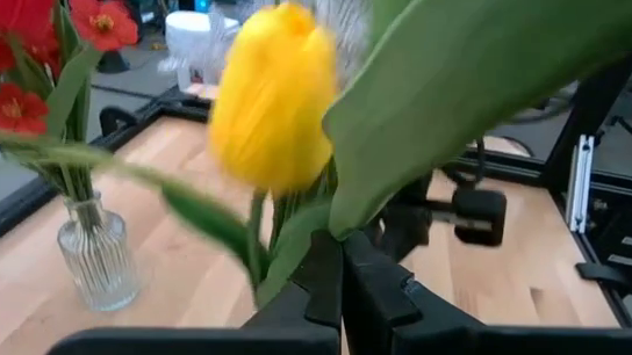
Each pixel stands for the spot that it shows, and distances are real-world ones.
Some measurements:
### The spot at pixel (x=136, y=231) to the spot at pixel (x=102, y=174), how far?
15.2 centimeters

### The spot at pixel (x=487, y=156) to the spot at pixel (x=583, y=102), how far?
17.0 centimeters

### The spot at pixel (x=583, y=102) vs the spot at pixel (x=119, y=69): is the first one nearer the camera? (yes/no)
yes

### The spot at pixel (x=110, y=69) — depth?
331.5 centimeters

### Report the depth value at the spot at pixel (x=100, y=255).
33.8 centimeters

### What is the distance between the camera and the spot at pixel (x=102, y=174)?
56.3 centimeters

### The spot at pixel (x=487, y=156) closer than the spot at pixel (x=136, y=231)? (yes/no)
no

